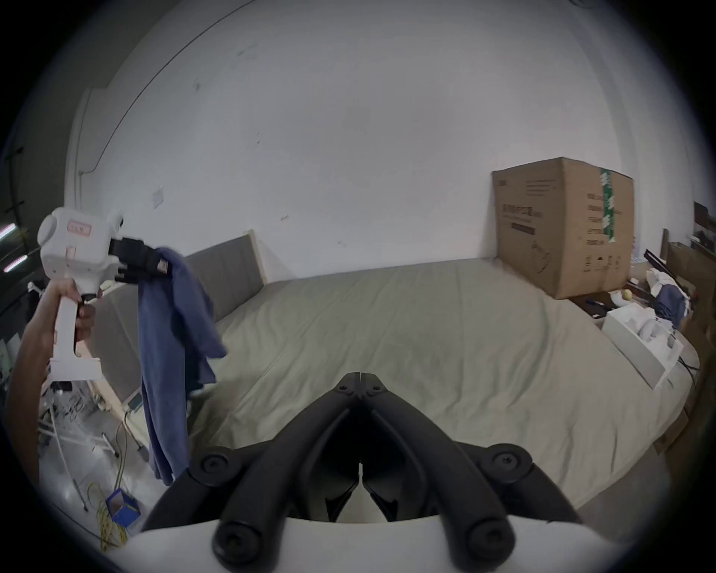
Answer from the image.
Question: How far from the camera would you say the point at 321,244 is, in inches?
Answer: 49.3 in.

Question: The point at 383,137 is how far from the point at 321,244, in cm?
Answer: 72.0 cm.

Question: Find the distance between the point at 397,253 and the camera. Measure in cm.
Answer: 119.8 cm.

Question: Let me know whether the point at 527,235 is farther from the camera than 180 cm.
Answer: No.

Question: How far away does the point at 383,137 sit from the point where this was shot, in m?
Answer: 0.960 m.

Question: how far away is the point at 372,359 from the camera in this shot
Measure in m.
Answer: 0.505 m.

